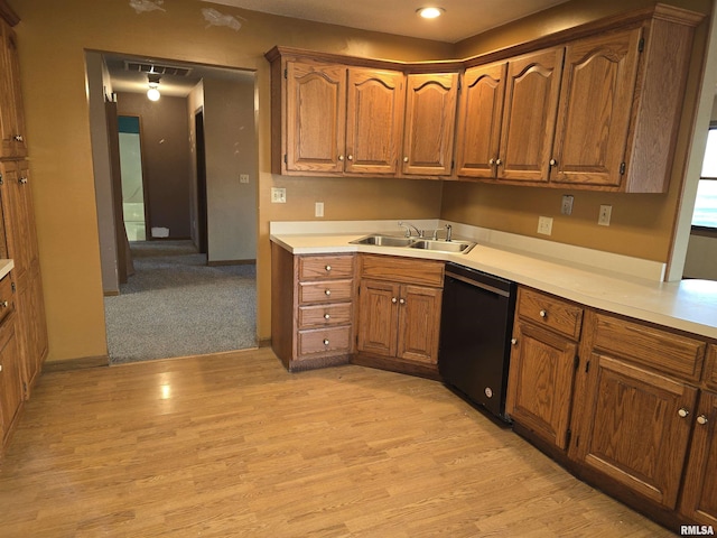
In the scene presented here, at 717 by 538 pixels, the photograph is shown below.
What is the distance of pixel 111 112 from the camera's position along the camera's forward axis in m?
5.29

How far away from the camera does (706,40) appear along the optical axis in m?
2.21

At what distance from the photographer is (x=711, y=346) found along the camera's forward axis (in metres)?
1.70

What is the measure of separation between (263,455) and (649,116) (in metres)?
2.46

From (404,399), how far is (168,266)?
14.9 ft

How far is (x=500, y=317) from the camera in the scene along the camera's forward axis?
101 inches

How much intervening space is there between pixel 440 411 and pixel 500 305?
2.48 feet

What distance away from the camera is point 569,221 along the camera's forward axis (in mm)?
2908

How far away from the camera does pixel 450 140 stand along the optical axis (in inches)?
131

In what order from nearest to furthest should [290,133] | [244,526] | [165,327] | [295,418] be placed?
[244,526]
[295,418]
[290,133]
[165,327]

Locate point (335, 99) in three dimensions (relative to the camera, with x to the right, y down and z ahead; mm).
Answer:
(-157, -1159, 3232)

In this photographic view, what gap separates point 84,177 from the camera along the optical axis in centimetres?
302

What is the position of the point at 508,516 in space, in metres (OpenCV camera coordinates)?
(0.63, 1.03, 1.98)

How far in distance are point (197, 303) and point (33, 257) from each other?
2.02m

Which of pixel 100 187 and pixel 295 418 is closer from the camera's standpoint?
pixel 295 418

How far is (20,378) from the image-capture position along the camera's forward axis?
7.88 feet

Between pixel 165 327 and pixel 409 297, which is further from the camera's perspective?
pixel 165 327

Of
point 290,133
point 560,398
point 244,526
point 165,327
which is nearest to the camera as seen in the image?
point 244,526

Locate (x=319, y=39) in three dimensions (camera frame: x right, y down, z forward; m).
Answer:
(-0.28, -1.65, 3.40)

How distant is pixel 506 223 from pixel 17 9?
3.31m

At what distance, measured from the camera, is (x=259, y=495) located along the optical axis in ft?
6.73

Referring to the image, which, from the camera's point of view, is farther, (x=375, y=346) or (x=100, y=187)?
(x=100, y=187)

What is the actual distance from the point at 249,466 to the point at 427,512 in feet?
2.79
